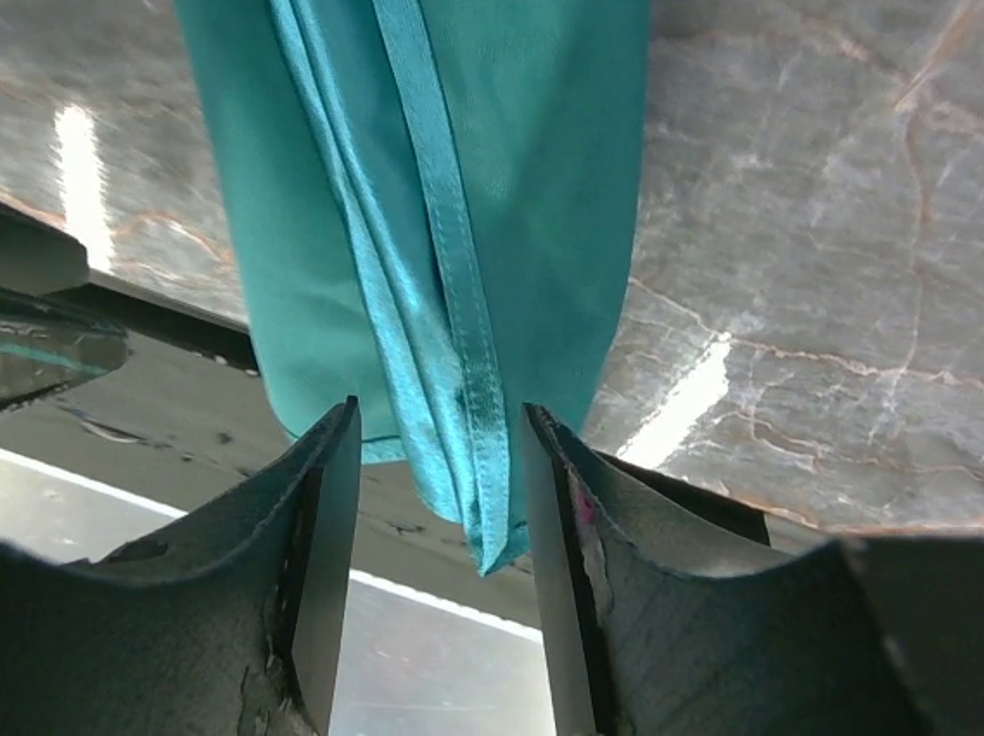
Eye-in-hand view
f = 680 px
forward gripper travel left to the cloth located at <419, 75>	4 cm
